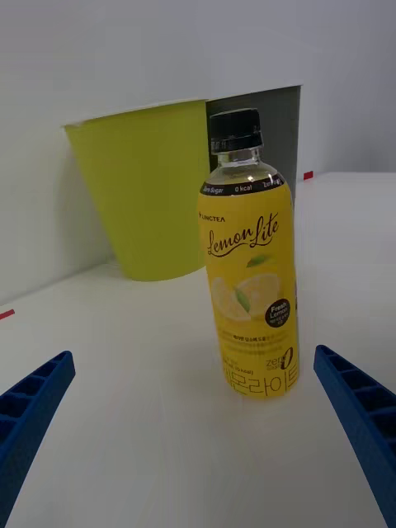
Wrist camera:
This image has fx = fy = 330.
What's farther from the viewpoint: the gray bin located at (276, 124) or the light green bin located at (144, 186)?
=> The gray bin.
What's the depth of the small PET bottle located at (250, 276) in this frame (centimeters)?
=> 21 centimeters.
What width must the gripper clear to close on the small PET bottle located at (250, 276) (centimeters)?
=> 6 centimeters.
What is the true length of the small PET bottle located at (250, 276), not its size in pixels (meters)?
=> 0.20 meters.
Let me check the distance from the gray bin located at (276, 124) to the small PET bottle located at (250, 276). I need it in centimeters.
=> 39 centimeters.
